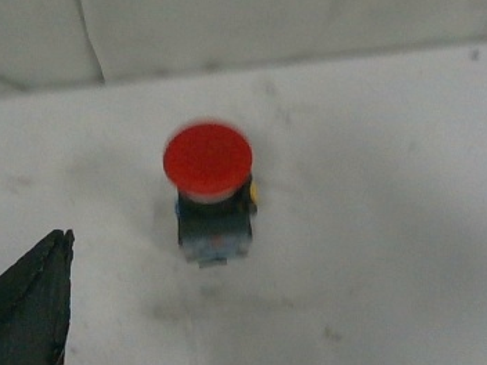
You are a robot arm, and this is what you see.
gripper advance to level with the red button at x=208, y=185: 10.6 cm
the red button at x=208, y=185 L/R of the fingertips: Left
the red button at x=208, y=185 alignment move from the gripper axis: Left: 1.8 cm / down: 7.2 cm
